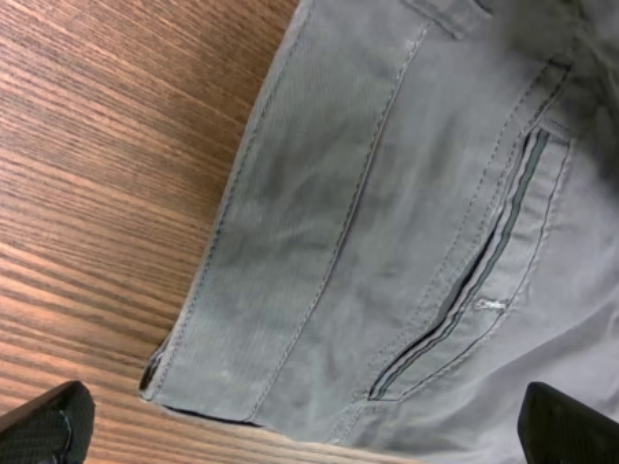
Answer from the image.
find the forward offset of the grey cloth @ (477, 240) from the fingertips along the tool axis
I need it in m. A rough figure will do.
approx. 0.10 m
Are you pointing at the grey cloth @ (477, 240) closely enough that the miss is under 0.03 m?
no
